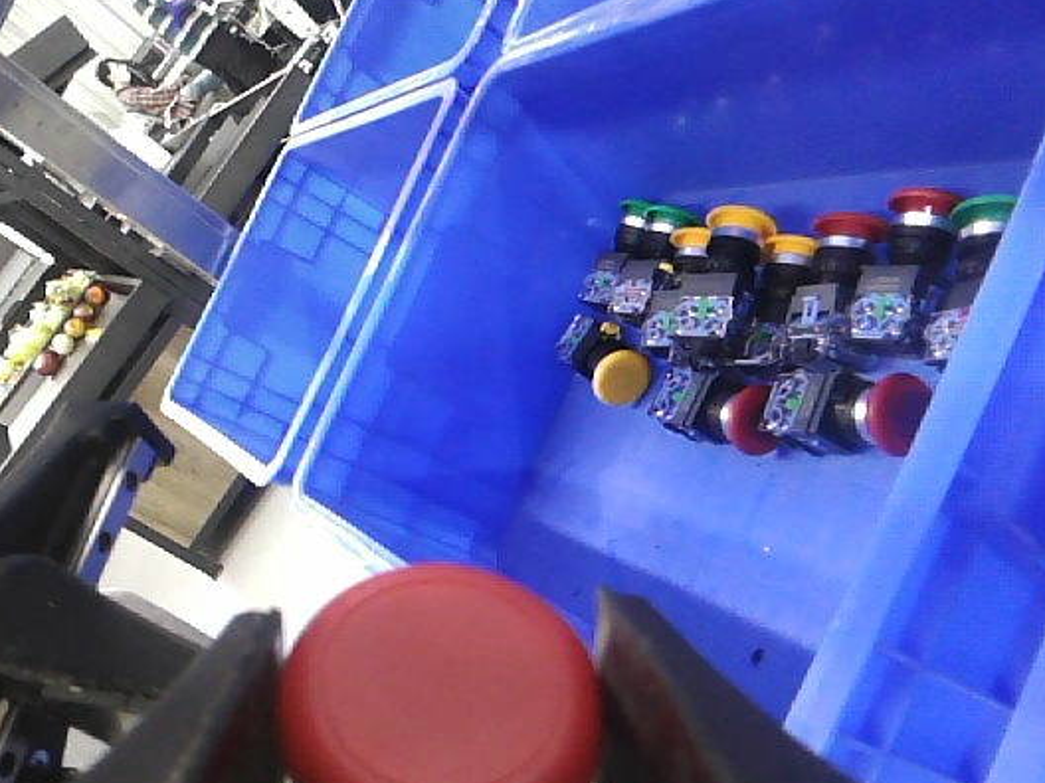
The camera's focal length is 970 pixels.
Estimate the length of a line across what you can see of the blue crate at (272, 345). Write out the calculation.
Physical span ~ 31.6 cm
Edges: (220, 452), (384, 105)
Span in the image = sqrt((384 - 220)**2 + (452 - 105)**2) = 384 px
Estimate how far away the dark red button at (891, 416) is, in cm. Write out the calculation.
Physical span ~ 3.5 cm
Edges: (878, 447), (909, 375)
Span in the image = sqrt((909 - 878)**2 + (447 - 375)**2) = 78 px
Distance from the camera = focal length * physical span / span in the image = 970 * 3.5 / 78 = 43.5 cm
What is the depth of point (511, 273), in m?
0.664
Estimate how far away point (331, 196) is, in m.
1.064
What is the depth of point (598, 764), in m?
0.107
